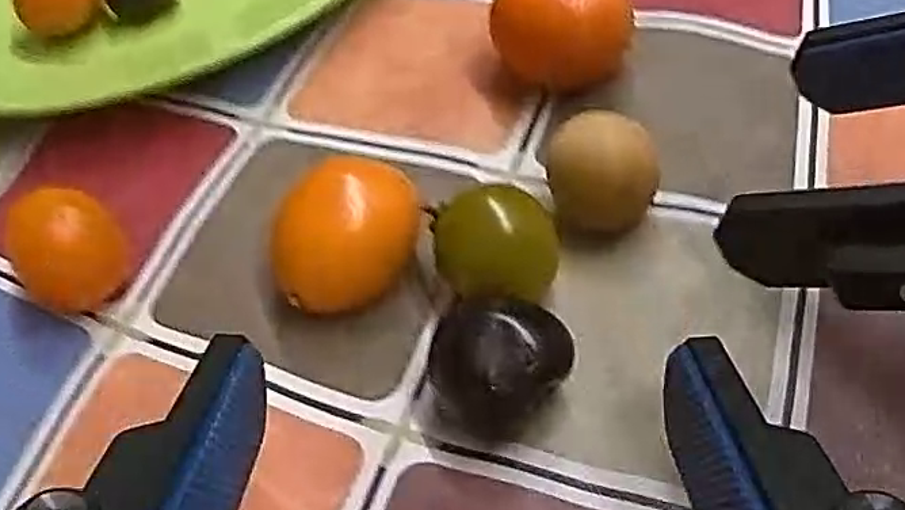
A caption banner slides in from one edge of the photo. From which edge, top or bottom, must it come to cover the green fruit at [491, 231] before the dark fruit at [499, 358]? Answer: Top.
If the gripper ignored the item closer to the image's top edge, which of the dark fruit at [499, 358] or the green fruit at [491, 231] would it pick? Answer: The dark fruit.
